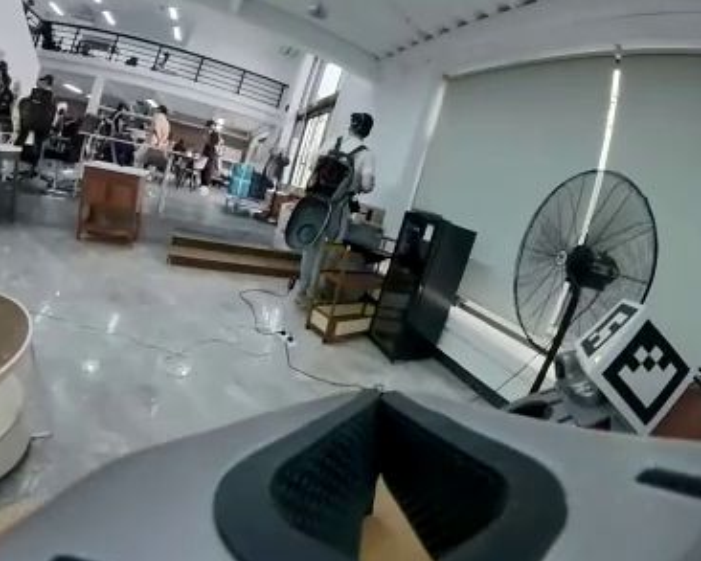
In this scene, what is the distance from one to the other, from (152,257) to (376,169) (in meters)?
2.646

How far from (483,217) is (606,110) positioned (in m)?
1.246

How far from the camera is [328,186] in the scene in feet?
7.472

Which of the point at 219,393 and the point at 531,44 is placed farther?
the point at 531,44

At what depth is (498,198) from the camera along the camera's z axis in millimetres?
2097

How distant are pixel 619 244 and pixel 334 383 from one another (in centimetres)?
159.7

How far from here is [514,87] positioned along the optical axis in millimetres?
1917

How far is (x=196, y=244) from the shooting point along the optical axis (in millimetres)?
2986

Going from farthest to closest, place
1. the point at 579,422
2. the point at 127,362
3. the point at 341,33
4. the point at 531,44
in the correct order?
the point at 341,33 > the point at 531,44 > the point at 127,362 > the point at 579,422

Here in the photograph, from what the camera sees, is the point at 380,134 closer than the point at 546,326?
No

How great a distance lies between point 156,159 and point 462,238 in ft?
12.696

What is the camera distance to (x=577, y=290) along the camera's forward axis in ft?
3.370

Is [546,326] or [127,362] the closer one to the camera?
[127,362]

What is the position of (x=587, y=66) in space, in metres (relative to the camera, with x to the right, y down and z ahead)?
(1.708, -1.544, 1.361)

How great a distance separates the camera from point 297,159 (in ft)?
16.999

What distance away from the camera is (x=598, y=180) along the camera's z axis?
98.2 centimetres

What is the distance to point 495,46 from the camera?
1.838 metres

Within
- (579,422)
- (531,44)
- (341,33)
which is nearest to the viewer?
(579,422)

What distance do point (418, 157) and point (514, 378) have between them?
231.4 cm

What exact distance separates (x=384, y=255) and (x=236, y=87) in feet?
15.926

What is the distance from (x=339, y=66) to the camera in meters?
3.141

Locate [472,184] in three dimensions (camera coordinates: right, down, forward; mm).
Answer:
(1076, -845, 2336)

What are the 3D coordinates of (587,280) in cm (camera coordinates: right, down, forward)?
(96.2, 2.0, 96.6)
